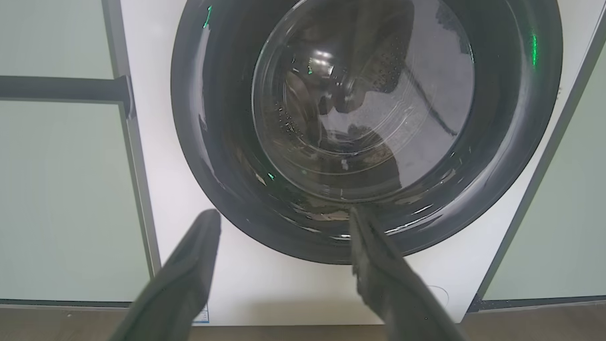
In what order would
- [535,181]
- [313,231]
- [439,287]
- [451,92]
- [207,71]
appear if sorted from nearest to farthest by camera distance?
1. [207,71]
2. [451,92]
3. [313,231]
4. [535,181]
5. [439,287]

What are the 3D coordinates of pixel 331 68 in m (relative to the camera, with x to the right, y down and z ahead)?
(0.036, -0.132, 0.425)

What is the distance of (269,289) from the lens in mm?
587

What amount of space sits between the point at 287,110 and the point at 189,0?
0.17 m

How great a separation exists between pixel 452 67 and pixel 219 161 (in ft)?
1.08

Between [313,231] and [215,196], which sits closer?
[215,196]

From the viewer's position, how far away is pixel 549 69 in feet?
1.33

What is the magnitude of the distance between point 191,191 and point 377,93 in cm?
30.0

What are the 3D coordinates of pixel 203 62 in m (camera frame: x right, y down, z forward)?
(-0.115, -0.124, 0.371)

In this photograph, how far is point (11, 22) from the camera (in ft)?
1.18

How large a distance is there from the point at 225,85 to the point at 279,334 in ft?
1.65

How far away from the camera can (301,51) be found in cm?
40.9

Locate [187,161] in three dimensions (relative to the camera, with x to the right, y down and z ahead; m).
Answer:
(-0.153, -0.012, 0.424)

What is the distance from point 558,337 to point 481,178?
536 millimetres

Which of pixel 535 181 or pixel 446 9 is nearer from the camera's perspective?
pixel 446 9

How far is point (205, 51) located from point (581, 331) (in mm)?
976

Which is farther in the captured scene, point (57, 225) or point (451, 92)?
point (57, 225)

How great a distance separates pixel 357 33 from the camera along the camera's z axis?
1.335 feet

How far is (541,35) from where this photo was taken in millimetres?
388

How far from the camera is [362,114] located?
461 millimetres

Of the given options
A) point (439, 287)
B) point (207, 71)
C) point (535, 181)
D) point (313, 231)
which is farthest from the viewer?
point (439, 287)

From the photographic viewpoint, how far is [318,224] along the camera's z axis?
49.3 centimetres

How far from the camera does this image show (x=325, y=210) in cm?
49.4
